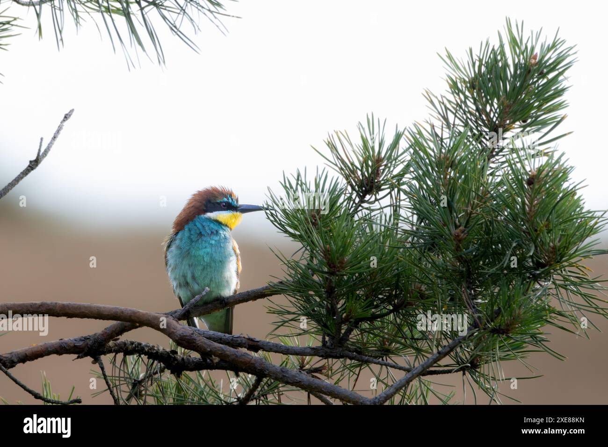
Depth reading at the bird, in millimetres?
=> Approximately 956 mm.
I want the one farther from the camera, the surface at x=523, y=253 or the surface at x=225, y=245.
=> Farther: the surface at x=225, y=245
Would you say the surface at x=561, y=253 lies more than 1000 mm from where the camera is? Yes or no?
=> No.
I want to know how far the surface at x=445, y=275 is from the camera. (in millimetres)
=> It's about 586 mm away.
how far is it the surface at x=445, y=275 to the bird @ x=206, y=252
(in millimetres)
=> That's roughly 426 mm.
